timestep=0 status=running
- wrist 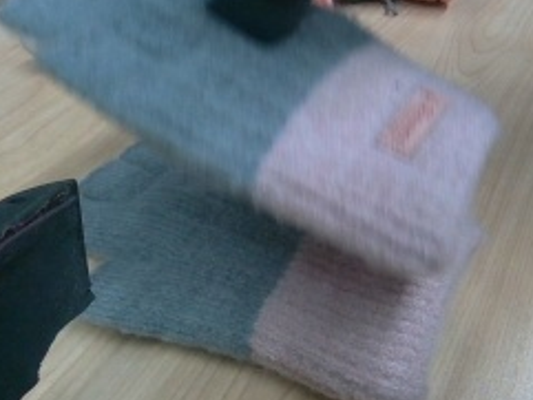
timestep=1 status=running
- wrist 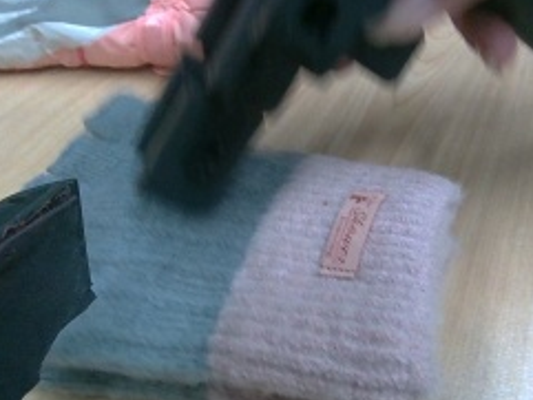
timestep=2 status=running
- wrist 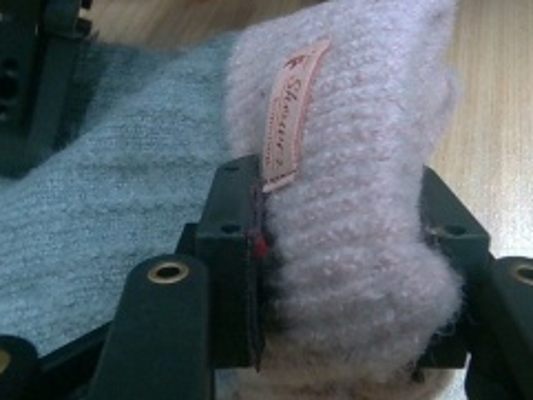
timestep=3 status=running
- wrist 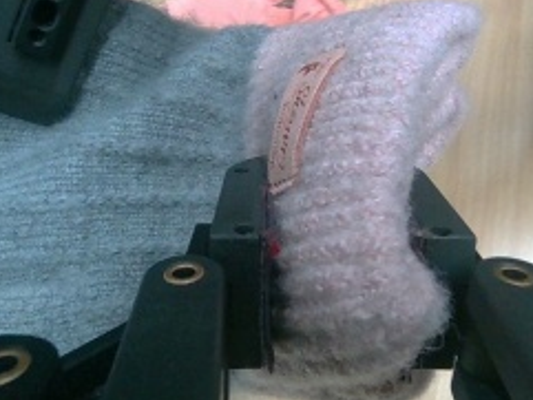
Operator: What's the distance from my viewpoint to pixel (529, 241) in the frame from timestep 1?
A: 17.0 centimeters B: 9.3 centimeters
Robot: A
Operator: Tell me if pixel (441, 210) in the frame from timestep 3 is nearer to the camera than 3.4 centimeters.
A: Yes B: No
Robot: B
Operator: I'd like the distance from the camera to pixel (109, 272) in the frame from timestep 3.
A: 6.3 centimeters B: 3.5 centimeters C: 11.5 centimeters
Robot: C
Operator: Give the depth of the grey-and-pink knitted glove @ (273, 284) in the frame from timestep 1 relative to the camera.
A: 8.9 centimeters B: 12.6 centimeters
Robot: B
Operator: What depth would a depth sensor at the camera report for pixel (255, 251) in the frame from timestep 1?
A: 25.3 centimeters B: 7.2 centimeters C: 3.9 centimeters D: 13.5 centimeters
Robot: D
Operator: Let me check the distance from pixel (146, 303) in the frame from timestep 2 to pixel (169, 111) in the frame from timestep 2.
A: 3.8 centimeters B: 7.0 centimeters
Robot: B
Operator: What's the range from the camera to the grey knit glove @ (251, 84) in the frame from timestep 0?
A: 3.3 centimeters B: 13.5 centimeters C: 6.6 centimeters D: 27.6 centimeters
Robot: B
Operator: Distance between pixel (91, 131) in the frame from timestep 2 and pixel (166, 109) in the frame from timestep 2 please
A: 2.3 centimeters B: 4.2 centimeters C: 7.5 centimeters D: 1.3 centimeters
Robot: A
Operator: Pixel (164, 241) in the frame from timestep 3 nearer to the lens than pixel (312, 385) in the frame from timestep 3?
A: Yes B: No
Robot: B
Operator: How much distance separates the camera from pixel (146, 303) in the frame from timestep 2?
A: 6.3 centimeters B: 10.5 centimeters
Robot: A
